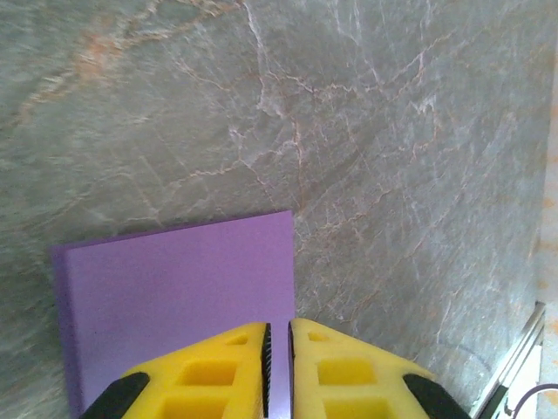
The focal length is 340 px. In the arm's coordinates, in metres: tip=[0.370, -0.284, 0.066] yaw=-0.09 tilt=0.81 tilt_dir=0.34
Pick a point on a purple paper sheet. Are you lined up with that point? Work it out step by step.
Purple paper sheet: at (140, 297)
Going straight down, the gripper lands at: (201, 296)
Gap right in the picture ≈ -0.022 m
Gap up in the picture ≈ 0.007 m
Picture right, in the arm's axes = (cos(yaw), sin(yaw)) = (cos(-0.09), sin(-0.09)) = (0.996, -0.090)
Picture up, in the arm's axes = (-sin(yaw), cos(yaw)) = (0.090, 0.996)
Move = gap right * picture right + gap up * picture up = -0.022 * (0.996, -0.090) + 0.007 * (0.090, 0.996) = (-0.021, 0.009) m
Goal = tip + move = (0.370, -0.284) + (-0.021, 0.009) = (0.349, -0.275) m
Length of the move = sqrt((-0.021)^2 + 0.009^2) = 0.023 m
Lined up (within 0.02 m)? 0.023 >= 0.02, so no
